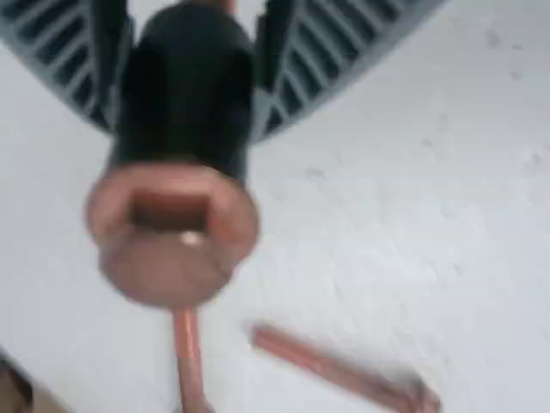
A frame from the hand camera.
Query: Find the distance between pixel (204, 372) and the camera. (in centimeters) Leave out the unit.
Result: 21.0
